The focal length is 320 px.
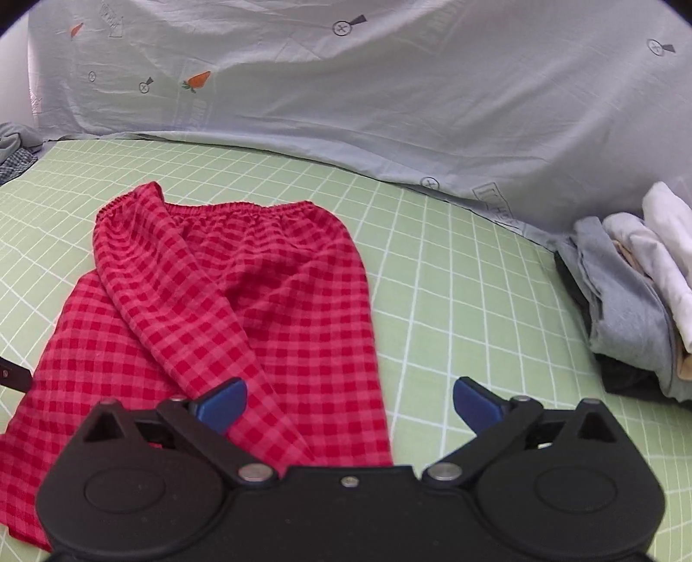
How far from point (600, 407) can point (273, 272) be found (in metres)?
0.24

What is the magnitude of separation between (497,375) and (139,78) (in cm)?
73.0

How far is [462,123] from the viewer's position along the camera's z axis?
0.39m

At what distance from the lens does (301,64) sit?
383 mm

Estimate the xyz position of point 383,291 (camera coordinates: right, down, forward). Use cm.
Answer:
(2.6, -0.7, 29.3)

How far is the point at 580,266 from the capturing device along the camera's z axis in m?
0.31

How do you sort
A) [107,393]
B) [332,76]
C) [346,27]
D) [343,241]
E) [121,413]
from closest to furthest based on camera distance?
[121,413] → [107,393] → [343,241] → [346,27] → [332,76]

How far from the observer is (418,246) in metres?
0.36

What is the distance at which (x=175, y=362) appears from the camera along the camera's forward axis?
0.16 meters

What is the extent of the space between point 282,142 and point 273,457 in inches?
18.33

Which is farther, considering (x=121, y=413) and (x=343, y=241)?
(x=343, y=241)

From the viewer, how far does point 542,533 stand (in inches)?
1.36

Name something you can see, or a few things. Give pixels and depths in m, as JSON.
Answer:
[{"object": "red checked shorts", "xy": [225, 303], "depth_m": 0.203}]

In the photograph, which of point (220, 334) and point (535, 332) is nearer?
point (220, 334)

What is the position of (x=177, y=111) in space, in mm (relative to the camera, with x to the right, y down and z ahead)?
(-329, -348, 454)

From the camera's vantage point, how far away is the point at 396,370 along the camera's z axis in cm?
23.5

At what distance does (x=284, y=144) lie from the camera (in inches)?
18.40

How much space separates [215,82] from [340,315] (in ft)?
1.53
